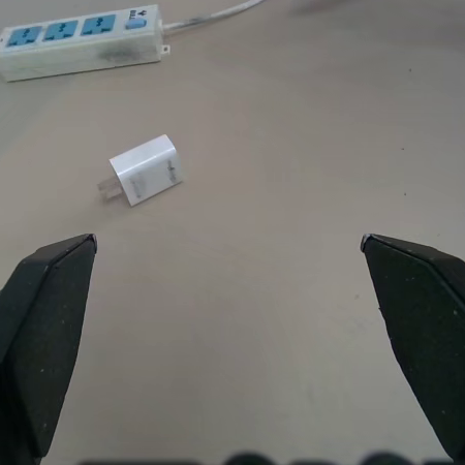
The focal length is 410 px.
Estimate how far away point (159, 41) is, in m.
0.388
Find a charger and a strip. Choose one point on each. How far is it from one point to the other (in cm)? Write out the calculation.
Charger: at (146, 171), depth ≈ 27.6 cm
Strip: at (76, 41), depth ≈ 38.2 cm
Offset in the image plane ≈ 15.5 cm
Depth offset = 38.2 − 27.6 = 10.6 cm
Distance = √(offset in the image plane² + depth offset²) = √(15.5² + 10.6²) = 18.8 cm
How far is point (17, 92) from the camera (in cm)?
40.4
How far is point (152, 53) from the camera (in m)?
0.387
